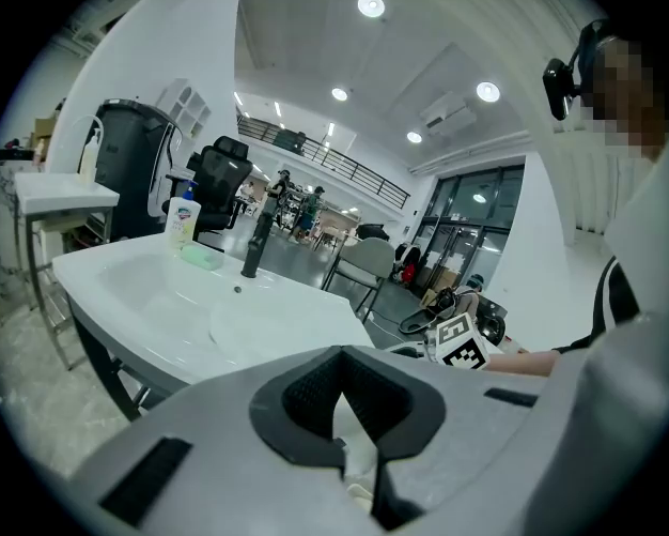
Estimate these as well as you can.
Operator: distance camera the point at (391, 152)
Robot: Its depth is about 5.82 m.
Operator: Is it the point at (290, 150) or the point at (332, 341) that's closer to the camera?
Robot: The point at (332, 341) is nearer.
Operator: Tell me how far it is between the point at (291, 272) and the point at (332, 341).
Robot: Straight line: 1.83 m.
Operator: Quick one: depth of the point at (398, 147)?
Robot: 5.36 m or so.
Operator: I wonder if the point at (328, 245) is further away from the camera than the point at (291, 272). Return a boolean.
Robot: true
